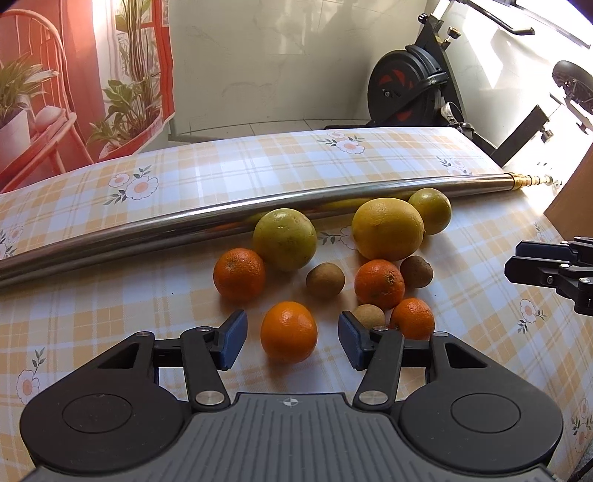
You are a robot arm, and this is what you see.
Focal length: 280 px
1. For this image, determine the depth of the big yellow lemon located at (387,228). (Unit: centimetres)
20.1 cm
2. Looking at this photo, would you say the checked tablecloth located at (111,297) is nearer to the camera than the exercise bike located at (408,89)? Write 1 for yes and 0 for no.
1
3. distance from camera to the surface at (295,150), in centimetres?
33.2 cm
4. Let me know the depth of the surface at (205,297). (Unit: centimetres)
19.8 cm
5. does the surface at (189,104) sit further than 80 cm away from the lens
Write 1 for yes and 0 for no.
1
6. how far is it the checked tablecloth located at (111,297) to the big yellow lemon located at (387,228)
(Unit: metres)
0.223 m
